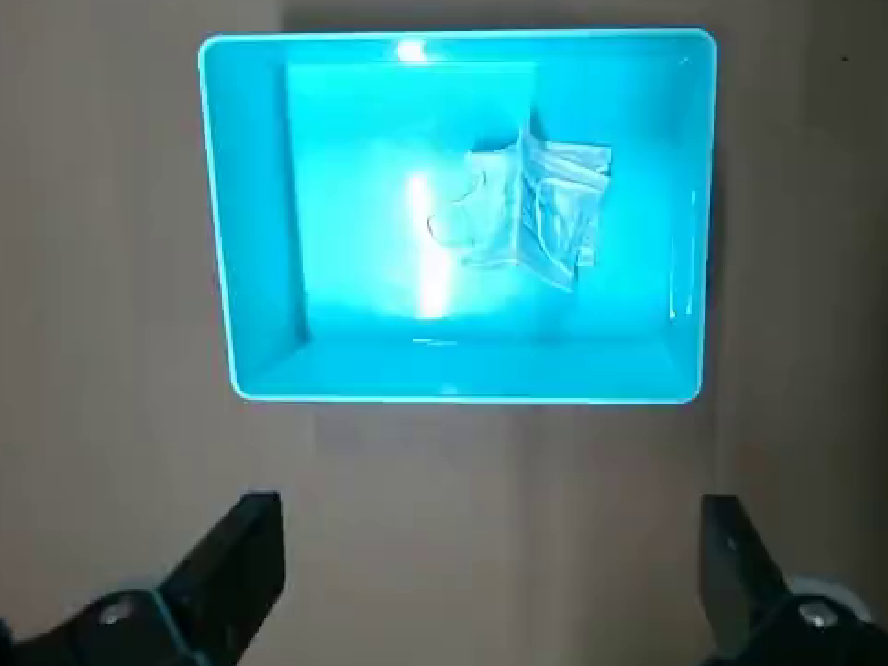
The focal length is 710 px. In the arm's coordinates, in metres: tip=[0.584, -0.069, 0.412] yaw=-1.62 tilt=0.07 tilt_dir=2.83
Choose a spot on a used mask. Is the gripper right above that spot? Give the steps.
Used mask: at (540, 202)
Where the gripper would land: (540, 244)
Gap right in the image ≈ 0.000 m
Gap up in the image ≈ 0.031 m
Image right, in the arm's axes = (cos(yaw), sin(yaw)) = (cos(-1.62), sin(-1.62)) = (-0.049, -0.999)
Image up, in the arm's axes = (-sin(yaw), cos(yaw)) = (0.999, -0.049)
Move = gap right · image right + gap up · image up = 0.000 · (-0.049, -0.999) + 0.031 · (0.999, -0.049) = (0.031, -0.002) m
New position = tip + move = (0.584, -0.069) + (0.031, -0.002) = (0.615, -0.071) m
Length of the move = √(0.031² + (-0.002)²) = 0.031 m
Lined up (within 0.02 m)? 0.031 ≥ 0.02, so no
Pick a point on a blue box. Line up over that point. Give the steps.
Blue box: at (477, 393)
Where the gripper would land: (540, 244)
Gap right in the image ≈ -0.041 m
Gap up in the image ≈ -0.091 m
Image right, in the arm's axes = (cos(yaw), sin(yaw)) = (cos(-1.62), sin(-1.62)) = (-0.049, -0.999)
Image up, in the arm's axes = (-sin(yaw), cos(yaw)) = (0.999, -0.049)
Move = gap right · image right + gap up · image up = -0.041 · (-0.049, -0.999) + (-0.091) · (0.999, -0.049) = (-0.089, 0.045) m
New position = tip + move = (0.584, -0.069) + (-0.089, 0.045) = (0.495, -0.024) m
Length of the move = √((-0.089)² + 0.045²) = 0.100 m
Already lined up (within 0.02 m)? 0.100 ≥ 0.02, so no
